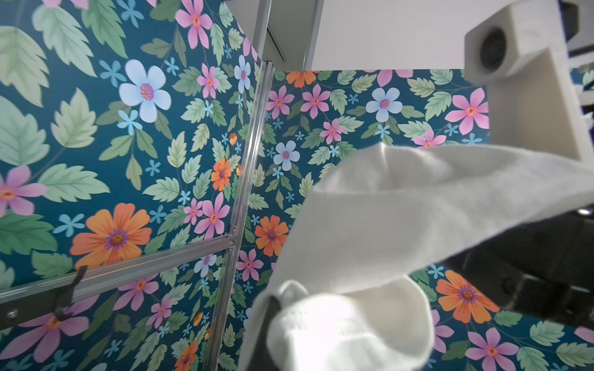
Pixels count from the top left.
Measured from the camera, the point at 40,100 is 24 centimetres away.
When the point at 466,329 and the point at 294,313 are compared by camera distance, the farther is the point at 466,329.
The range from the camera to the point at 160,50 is 35 centimetres.
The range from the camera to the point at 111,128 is 31 centimetres.
